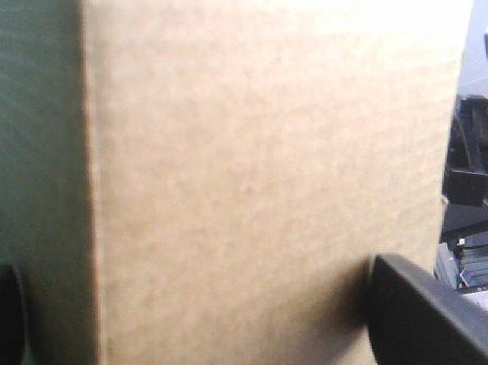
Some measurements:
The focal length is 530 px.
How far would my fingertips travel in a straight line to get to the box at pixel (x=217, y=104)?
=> Roughly 5.4 centimetres.
